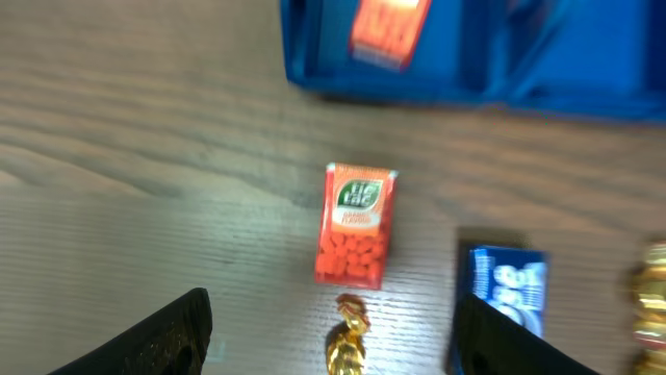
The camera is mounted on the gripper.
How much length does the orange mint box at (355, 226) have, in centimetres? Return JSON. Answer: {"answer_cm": 6.2}
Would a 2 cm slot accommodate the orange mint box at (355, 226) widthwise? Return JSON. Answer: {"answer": false}
